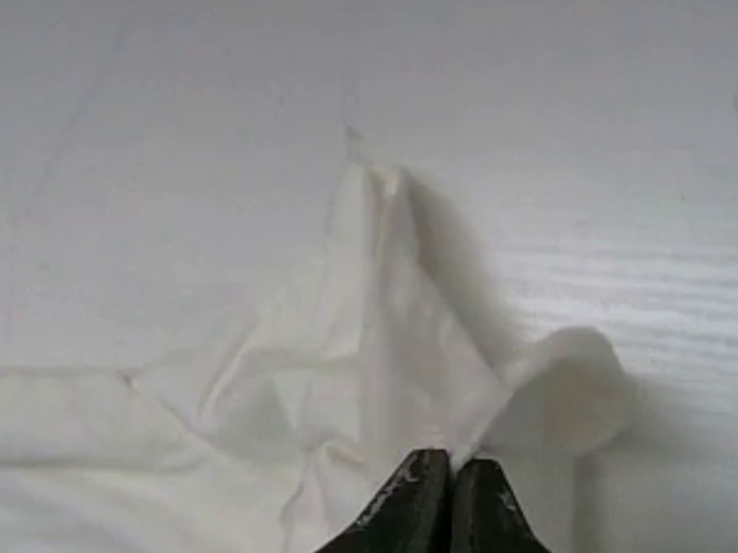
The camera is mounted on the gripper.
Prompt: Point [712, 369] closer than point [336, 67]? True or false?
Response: True.

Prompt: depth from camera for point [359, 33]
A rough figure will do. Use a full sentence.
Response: The image puts point [359, 33] at a depth of 0.31 meters.

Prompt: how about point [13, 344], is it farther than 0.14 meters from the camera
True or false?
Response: True.

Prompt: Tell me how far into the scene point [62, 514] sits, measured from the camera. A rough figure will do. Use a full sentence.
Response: Point [62, 514] sits 0.32 meters from the camera.

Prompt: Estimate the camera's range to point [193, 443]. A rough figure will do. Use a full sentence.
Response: Point [193, 443] lies at roughly 0.30 meters from the camera.

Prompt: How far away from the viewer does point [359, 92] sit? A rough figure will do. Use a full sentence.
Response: The estimated depth of point [359, 92] from the camera is 0.31 meters.

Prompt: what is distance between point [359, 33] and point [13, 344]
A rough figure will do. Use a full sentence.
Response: The Euclidean distance from point [359, 33] to point [13, 344] measures 0.16 meters.

